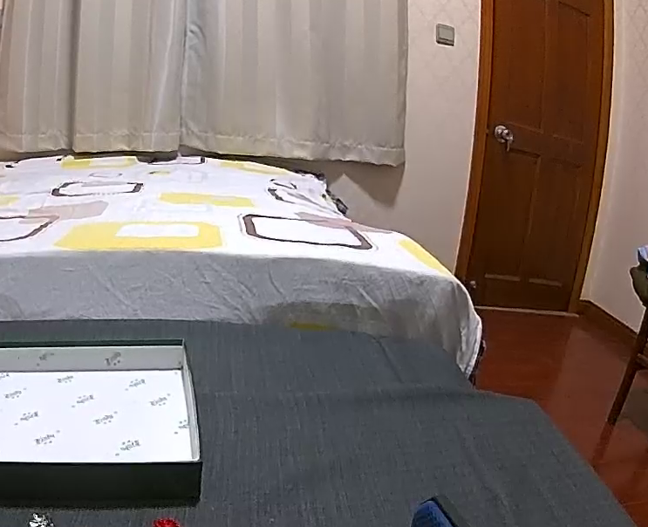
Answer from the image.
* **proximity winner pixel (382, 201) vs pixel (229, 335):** Pixel (229, 335).
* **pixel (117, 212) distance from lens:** 1.00 m.
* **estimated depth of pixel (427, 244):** 2.45 m.
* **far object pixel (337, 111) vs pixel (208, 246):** Pixel (337, 111).
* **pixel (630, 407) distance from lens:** 1.80 m.
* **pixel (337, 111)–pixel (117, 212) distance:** 1.30 m.
